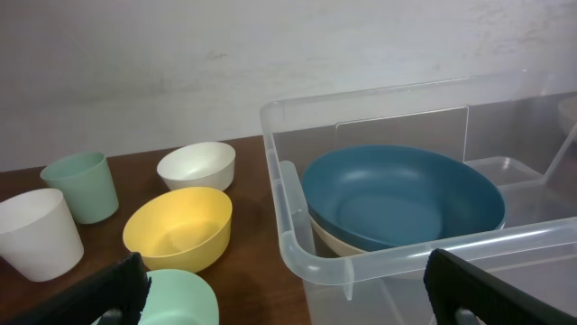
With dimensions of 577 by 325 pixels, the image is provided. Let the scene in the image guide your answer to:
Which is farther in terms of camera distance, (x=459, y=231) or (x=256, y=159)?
(x=256, y=159)

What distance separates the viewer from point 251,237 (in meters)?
0.357

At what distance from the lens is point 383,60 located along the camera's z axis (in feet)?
1.979

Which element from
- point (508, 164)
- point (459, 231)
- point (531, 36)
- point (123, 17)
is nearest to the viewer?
point (459, 231)

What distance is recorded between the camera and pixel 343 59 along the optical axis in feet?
1.941

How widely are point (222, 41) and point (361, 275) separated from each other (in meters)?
0.510

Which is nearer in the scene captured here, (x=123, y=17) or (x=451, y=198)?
(x=451, y=198)

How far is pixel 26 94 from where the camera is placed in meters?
0.540

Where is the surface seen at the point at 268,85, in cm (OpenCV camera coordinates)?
(-4.4, -15.8, 59.5)

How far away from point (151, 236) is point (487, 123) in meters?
0.480

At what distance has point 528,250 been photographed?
17.3 cm

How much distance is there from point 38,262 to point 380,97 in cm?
43.7

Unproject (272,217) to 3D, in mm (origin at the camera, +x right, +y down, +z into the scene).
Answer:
(-23, 71, 389)

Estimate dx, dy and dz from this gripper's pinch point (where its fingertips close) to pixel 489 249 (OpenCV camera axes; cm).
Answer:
(11.2, 1.5, 6.7)

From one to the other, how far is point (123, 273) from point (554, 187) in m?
0.492

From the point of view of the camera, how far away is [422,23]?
58.0cm

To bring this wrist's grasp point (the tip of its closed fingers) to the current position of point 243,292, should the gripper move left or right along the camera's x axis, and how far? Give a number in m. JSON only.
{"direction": "left", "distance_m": 0.045}

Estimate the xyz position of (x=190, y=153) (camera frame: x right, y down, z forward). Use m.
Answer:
(-0.168, -0.017, 0.496)

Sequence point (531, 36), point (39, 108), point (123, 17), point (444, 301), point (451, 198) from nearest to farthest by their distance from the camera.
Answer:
point (444, 301), point (451, 198), point (123, 17), point (39, 108), point (531, 36)

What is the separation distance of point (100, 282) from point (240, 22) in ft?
1.789

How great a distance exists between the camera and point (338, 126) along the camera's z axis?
0.392 m

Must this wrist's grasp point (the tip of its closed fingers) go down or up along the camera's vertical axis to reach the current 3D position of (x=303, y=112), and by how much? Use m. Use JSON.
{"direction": "up", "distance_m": 0.099}

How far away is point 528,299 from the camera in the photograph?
63 mm

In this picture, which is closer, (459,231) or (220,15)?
(459,231)

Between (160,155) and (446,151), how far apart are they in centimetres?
52.4

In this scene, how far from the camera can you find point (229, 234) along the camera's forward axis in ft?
1.122

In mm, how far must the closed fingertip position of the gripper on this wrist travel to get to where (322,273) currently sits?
69
